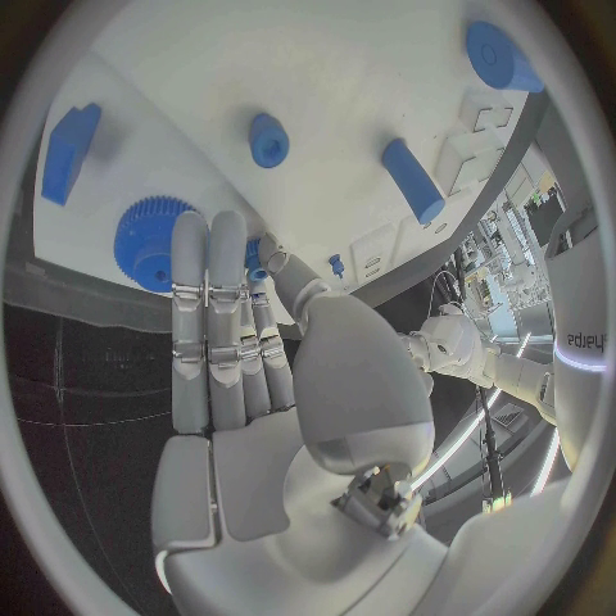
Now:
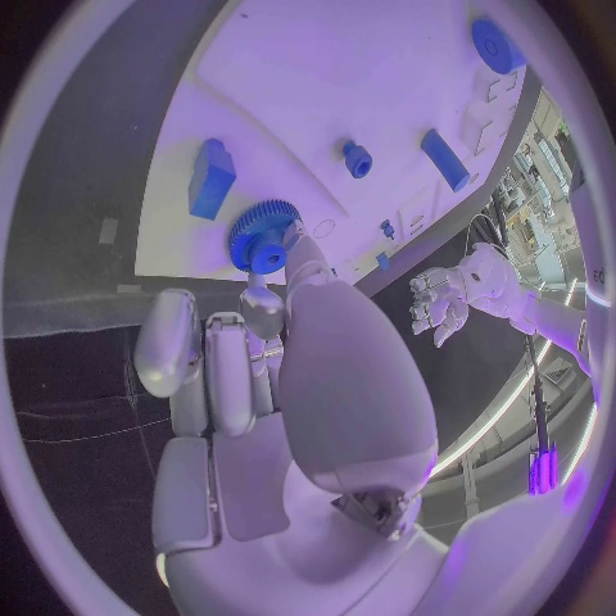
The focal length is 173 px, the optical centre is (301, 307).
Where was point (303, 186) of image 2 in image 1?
[207, 182]
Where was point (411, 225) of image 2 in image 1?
[366, 266]
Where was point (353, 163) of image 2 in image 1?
[257, 140]
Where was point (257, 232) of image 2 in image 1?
[140, 234]
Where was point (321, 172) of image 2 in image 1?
[221, 160]
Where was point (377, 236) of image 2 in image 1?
[324, 271]
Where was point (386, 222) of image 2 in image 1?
[336, 257]
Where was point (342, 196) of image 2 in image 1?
[261, 205]
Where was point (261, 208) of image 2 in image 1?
[148, 203]
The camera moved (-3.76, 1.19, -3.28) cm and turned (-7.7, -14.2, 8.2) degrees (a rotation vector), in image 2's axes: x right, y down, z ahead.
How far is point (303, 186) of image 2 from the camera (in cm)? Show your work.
In image 1: (207, 182)
Lens distortion: too large to triangulate
Depth ≈ 10.7 cm
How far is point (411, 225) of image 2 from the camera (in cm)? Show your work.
In image 1: (366, 266)
Lens distortion: too large to triangulate
Depth ≈ 21.7 cm
